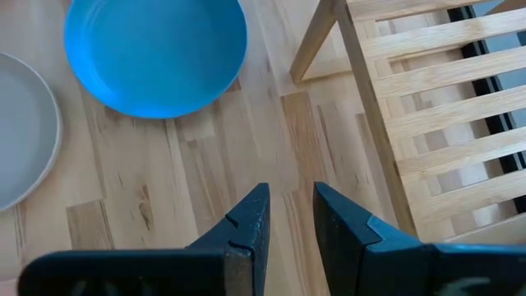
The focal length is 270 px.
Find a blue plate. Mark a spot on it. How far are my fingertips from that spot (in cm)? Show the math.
Where the fingertips would meet: at (293, 194), depth ≈ 10.9 cm
Blue plate: at (156, 50), depth ≈ 32.2 cm
Forward = object depth − fingertip depth = 32.2 − 10.9 = 21.3 cm
Right of the fingertips ≈ -14.6 cm
Down from the fingertips ≈ -13.8 cm
Distance = √(forward² + right² + down²) = √(21.3² + (-14.6)² + (-13.8)²) = 29.3 cm
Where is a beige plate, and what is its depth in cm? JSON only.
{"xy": [29, 113], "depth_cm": 29.7}
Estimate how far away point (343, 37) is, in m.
0.189
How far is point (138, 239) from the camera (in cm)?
29.6
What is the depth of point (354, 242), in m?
0.067
